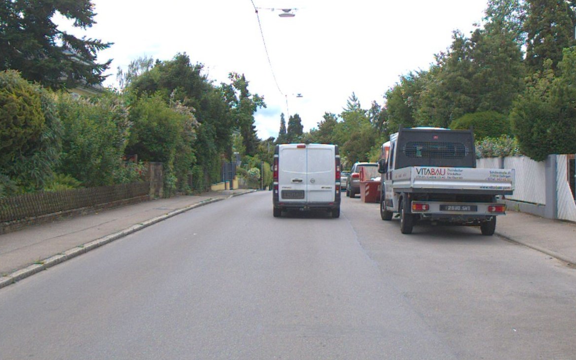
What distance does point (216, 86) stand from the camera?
47.6 m

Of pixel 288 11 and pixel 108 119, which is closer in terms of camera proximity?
pixel 108 119

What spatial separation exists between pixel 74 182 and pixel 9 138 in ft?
15.2

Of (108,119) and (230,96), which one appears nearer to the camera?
(108,119)

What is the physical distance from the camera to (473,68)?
32.2m

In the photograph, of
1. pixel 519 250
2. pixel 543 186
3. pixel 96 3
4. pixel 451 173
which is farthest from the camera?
pixel 96 3

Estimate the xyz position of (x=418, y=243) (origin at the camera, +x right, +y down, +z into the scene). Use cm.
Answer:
(241, 111, 1467)

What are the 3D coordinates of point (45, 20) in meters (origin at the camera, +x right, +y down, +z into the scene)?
(-8.89, -5.56, 29.47)

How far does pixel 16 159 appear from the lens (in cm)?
1815

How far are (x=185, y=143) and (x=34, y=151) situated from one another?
18118 millimetres

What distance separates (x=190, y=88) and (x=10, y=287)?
116ft

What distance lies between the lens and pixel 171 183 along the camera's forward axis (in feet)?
110

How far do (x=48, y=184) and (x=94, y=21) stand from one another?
42.0 ft

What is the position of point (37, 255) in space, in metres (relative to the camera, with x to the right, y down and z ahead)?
(-3.84, 1.10, 12.43)

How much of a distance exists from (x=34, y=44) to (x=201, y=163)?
740 inches

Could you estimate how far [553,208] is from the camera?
1957cm

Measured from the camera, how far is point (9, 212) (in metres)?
15.8

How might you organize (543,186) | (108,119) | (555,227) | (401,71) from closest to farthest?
(555,227) → (543,186) → (108,119) → (401,71)

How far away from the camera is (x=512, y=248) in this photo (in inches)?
549

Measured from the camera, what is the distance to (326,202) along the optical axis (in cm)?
2066

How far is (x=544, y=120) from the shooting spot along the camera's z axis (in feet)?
64.3

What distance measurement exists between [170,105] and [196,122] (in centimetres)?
162

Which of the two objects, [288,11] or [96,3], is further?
[96,3]
